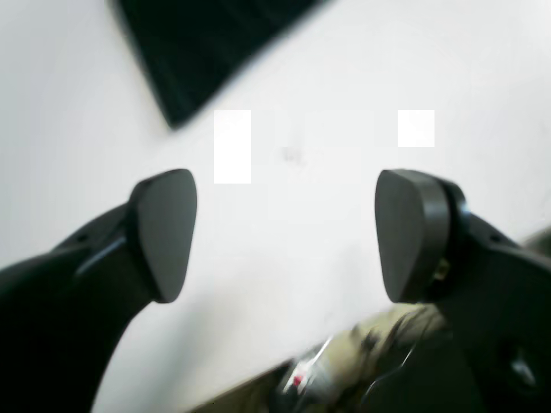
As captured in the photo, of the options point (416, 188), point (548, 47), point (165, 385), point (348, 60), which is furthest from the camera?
point (165, 385)

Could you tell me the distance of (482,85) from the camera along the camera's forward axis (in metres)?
0.133

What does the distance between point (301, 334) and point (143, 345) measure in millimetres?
124

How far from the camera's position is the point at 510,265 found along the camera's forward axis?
57mm

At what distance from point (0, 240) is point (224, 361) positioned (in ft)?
0.897

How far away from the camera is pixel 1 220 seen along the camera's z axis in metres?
0.314

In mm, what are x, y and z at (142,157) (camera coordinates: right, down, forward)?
(-93, -34, 225)

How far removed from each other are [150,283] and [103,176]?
0.631 ft

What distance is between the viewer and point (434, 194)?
0.068 metres

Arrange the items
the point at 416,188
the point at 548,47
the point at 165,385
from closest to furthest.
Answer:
the point at 416,188 → the point at 548,47 → the point at 165,385

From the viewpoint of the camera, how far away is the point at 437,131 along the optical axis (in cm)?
14.0

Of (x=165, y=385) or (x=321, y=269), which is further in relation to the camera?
(x=165, y=385)

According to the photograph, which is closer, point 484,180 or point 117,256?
point 117,256

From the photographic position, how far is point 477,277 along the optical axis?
66 mm

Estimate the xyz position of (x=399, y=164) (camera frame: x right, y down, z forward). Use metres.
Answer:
(0.060, -0.020, 0.147)

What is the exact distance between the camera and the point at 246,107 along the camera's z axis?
18.7cm

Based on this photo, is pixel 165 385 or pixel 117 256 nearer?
pixel 117 256

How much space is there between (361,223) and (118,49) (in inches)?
8.70

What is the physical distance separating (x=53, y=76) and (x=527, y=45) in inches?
13.23

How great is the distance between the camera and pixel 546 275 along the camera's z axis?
0.167ft

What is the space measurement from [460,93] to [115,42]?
0.789 feet

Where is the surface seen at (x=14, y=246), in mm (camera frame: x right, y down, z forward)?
(-242, 38, 302)

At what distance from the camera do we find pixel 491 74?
0.432 ft
